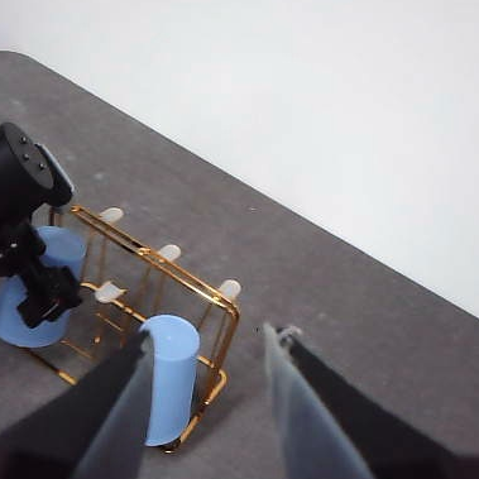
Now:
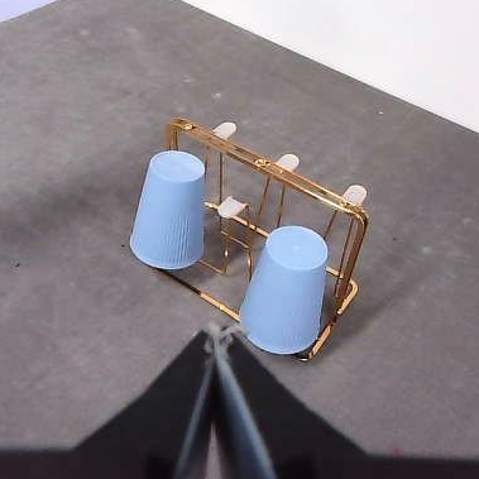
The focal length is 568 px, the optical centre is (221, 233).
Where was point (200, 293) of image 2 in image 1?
[61, 375]
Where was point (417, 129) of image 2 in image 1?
[283, 227]
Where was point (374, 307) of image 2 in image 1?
[238, 398]
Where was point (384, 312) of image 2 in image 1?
[244, 402]
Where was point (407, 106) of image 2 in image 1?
[275, 205]
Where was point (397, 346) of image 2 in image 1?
[254, 437]
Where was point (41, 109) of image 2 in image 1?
out of view
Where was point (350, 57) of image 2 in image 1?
[227, 155]
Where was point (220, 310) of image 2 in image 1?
hidden
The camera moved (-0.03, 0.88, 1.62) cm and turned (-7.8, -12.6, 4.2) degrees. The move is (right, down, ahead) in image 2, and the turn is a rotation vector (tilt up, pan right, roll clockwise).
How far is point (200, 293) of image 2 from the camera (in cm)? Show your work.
Same point in image 1: (61, 375)
Lens distortion: small
Corrected for the turn = (61, 375) rotated by (7.8, 12.6, -4.2) degrees = (200, 298)
Parallax in y = 298 - 293 = 5 px, too small to triangulate
Depth ~ 63.7 cm
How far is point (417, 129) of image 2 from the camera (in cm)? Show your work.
Same point in image 1: (283, 227)
Lens distortion: small
Corrected for the turn = (283, 227) rotated by (7.8, 12.6, -4.2) degrees = (413, 137)
Parallax in y = 137 - 129 = 8 px, too small to triangulate
Depth ~ 85.9 cm
